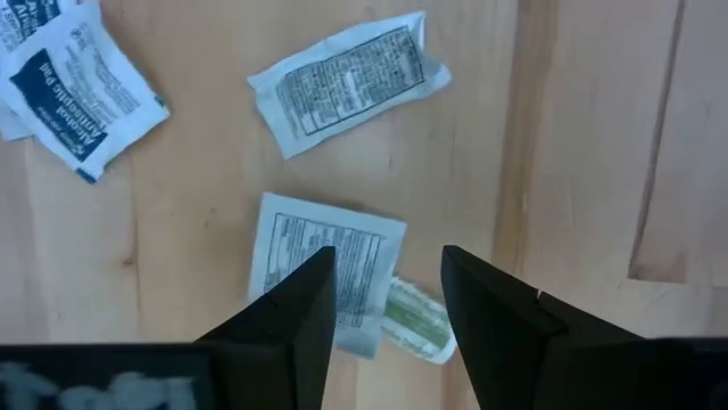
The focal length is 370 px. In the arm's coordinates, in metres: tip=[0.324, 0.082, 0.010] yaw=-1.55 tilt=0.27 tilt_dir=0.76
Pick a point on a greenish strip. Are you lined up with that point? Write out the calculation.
Greenish strip: at (415, 317)
Going straight down, the gripper lands at: (401, 253)
Gap right in the picture ≈ 0.005 m
Gap up in the picture ≈ -0.024 m
Picture right, in the arm's axes = (cos(yaw), sin(yaw)) = (cos(-1.55), sin(-1.55)) = (0.021, -1.000)
Picture up, in the arm's axes = (-sin(yaw), cos(yaw)) = (1.000, 0.021)
Move = gap right * picture right + gap up * picture up = 0.005 * (0.021, -1.000) + (-0.024) * (1.000, 0.021) = (-0.024, -0.006) m
New position = tip + move = (0.324, 0.082) + (-0.024, -0.006) = (0.300, 0.076) m
Length of the move = sqrt((-0.024)^2 + (-0.006)^2) = 0.025 m
Lined up (within 0.02 m)? 0.025 >= 0.02, so no
